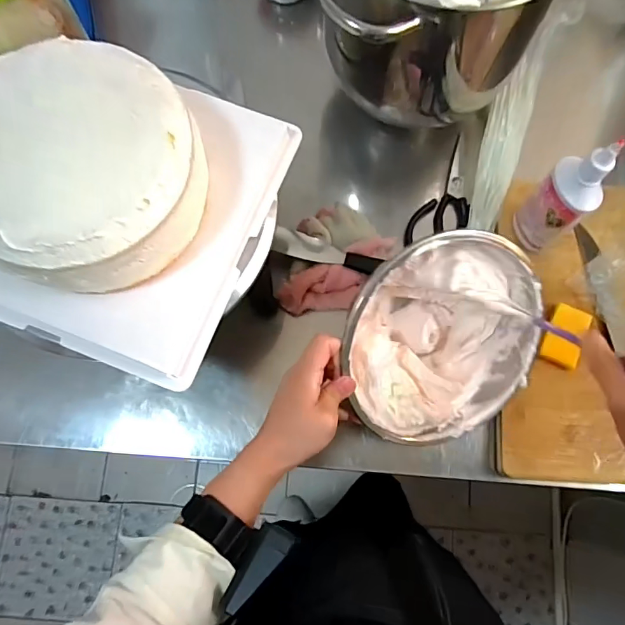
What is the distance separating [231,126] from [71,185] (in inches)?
5.86

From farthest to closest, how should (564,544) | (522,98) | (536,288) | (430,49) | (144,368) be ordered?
(564,544), (522,98), (430,49), (536,288), (144,368)

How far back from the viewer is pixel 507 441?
0.488 meters

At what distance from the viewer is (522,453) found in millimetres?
483

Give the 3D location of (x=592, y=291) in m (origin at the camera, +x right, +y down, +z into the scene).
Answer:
(0.322, -0.021, 0.525)

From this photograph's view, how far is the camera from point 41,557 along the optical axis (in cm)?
114.1

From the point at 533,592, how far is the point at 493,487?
0.940 feet

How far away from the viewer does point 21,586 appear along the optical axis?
1.116 m

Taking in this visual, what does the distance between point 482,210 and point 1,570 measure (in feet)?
4.630

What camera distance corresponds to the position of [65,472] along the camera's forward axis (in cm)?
120.4

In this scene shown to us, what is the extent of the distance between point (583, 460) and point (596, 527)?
2.587 ft

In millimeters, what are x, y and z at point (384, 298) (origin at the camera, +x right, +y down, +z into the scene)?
(76, -12, 481)

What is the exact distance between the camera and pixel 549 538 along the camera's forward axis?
1160 millimetres

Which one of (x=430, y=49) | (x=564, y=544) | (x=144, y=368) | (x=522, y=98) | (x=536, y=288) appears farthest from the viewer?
(x=564, y=544)

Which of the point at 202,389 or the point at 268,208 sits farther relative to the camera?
the point at 202,389

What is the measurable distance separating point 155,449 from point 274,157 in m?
0.336

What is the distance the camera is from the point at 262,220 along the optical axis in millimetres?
435

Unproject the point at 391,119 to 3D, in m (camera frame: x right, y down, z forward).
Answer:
(0.095, -0.227, 0.578)

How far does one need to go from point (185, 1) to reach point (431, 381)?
0.708 meters

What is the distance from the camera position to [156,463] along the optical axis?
123.0 centimetres

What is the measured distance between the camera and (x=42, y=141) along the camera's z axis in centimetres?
35.8

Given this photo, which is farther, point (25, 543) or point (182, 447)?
point (25, 543)

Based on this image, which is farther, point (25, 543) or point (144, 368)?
point (25, 543)
